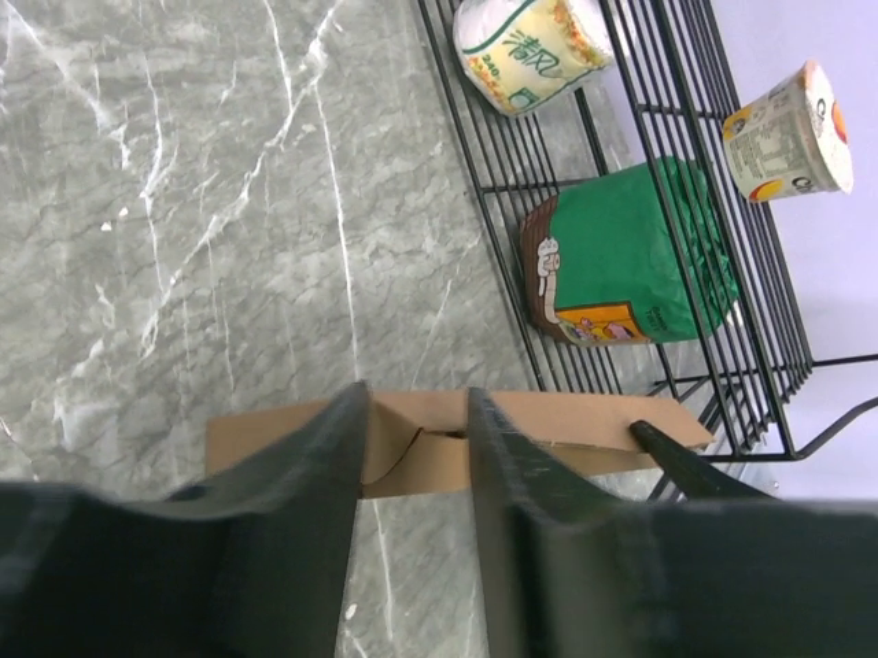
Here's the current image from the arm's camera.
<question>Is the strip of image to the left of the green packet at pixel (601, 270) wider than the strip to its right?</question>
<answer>yes</answer>
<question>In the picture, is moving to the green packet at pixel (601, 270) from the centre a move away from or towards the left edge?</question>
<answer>away from</answer>
